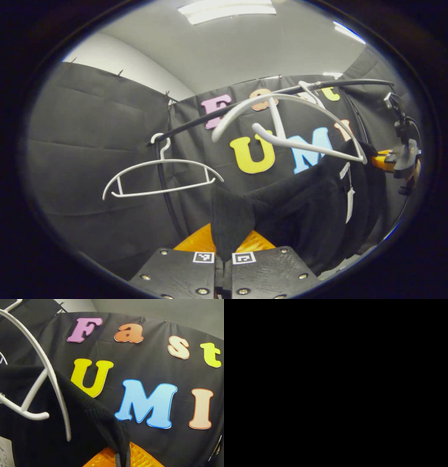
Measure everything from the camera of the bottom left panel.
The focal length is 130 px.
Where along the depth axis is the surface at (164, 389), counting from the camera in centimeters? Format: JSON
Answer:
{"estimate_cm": 71.0}
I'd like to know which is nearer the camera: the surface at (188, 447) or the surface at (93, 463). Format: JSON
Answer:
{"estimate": "surface at (93, 463)"}
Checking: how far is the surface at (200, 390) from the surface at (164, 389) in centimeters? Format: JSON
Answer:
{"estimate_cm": 25.0}
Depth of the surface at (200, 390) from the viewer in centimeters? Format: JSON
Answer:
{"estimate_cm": 64.9}
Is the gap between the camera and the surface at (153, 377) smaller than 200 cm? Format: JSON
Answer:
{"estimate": true}
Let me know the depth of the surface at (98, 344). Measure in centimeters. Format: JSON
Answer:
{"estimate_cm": 90.2}
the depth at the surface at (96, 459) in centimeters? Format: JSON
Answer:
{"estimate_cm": 9.5}
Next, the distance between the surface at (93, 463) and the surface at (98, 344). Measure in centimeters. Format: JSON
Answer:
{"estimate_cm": 91.8}
